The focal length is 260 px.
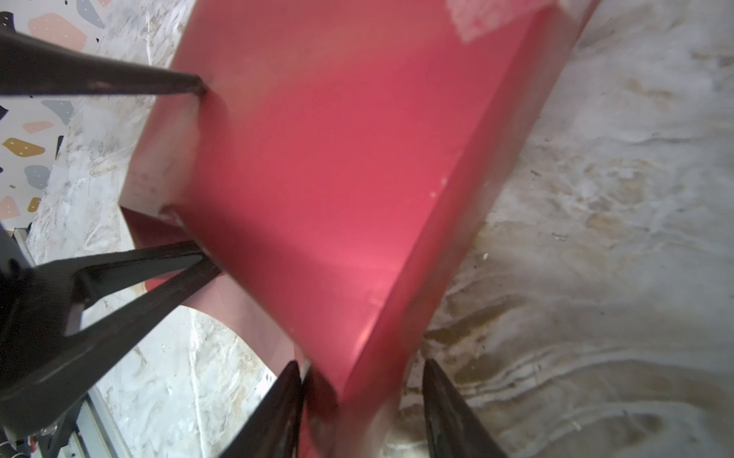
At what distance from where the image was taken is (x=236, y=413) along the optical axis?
16.0 centimetres

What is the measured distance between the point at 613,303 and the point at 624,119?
0.066m

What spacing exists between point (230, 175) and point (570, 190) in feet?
0.416

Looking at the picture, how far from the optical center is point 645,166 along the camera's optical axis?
0.309ft

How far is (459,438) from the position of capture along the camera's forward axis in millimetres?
61

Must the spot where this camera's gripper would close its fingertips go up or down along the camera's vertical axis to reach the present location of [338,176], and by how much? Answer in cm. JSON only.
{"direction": "up", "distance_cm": 6.1}

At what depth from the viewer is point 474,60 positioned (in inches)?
2.13

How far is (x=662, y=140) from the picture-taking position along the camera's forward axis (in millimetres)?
93

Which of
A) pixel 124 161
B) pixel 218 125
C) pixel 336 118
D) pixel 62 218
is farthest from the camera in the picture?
pixel 62 218

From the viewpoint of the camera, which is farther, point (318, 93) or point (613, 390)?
point (613, 390)

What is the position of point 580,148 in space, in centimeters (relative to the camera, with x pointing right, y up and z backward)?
(8.8, 3.0, -10.4)

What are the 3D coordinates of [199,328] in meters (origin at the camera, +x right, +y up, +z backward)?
(-0.119, -0.070, -0.188)

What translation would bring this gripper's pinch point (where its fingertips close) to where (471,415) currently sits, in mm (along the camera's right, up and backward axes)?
(30, 4, 27)

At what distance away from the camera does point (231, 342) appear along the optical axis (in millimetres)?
172

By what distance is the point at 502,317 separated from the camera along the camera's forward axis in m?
0.106

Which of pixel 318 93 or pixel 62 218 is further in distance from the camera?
pixel 62 218

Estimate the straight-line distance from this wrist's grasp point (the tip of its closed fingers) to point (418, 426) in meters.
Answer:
0.045

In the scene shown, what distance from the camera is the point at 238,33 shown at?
3.39 inches

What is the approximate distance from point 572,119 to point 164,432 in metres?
0.305

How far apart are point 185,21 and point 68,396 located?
344mm

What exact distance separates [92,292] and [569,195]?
0.676 feet

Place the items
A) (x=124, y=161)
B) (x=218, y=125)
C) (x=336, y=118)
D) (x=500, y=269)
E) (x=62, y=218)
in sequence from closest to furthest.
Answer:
(x=336, y=118) < (x=218, y=125) < (x=500, y=269) < (x=124, y=161) < (x=62, y=218)

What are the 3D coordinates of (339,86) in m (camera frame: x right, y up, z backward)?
(-0.006, 0.032, -0.062)

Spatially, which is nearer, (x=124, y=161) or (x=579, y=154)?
(x=579, y=154)

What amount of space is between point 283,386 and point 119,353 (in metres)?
0.062

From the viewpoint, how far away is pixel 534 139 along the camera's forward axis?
0.111m

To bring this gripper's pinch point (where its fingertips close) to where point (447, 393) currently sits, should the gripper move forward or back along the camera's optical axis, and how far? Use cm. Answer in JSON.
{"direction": "back", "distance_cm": 1.9}
